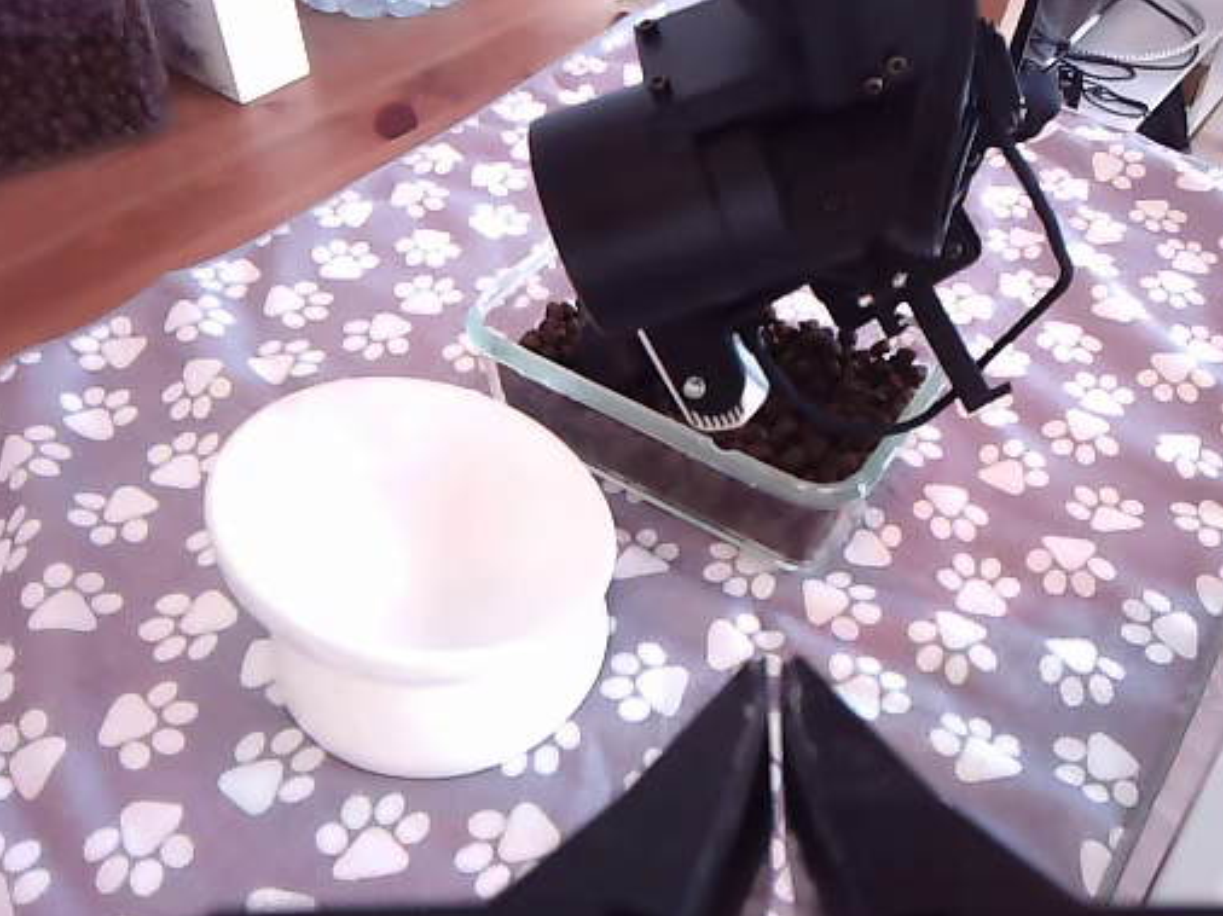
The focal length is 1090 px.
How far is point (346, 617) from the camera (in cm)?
33.4
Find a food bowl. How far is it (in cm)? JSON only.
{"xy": [416, 540], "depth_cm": 39.8}
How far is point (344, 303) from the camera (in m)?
0.543
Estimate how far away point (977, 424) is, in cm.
51.8
